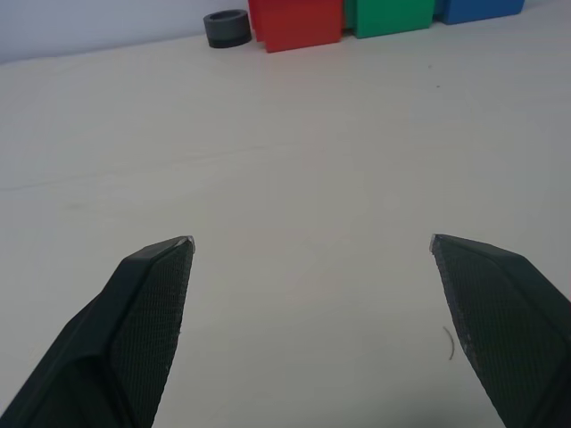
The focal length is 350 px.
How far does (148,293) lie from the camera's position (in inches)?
2.80

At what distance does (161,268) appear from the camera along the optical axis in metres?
0.079

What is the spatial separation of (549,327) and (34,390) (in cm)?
8.6

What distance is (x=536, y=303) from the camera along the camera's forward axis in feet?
0.209

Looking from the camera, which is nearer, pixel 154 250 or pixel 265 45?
pixel 154 250

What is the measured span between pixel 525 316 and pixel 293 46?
46.8 cm

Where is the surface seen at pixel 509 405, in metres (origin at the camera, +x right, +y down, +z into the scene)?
(0.045, 0.038, 0.070)

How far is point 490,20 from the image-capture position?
1.515 feet

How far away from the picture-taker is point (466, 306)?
0.085 m

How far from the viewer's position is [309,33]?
45.4cm

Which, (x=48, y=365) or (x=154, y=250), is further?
(x=154, y=250)

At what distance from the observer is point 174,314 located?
85mm

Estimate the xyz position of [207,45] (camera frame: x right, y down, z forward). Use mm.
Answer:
(-119, -266, 544)

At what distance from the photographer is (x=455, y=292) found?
9.0 cm

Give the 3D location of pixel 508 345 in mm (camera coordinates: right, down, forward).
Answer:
(45, 26, 70)

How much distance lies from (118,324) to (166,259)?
2.3 cm

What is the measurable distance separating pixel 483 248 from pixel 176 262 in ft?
0.243

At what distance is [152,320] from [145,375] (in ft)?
0.034

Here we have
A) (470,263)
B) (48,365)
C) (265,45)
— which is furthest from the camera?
(265,45)

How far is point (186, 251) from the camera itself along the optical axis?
9.8cm

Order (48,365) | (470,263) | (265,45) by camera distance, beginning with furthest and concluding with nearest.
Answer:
1. (265,45)
2. (470,263)
3. (48,365)
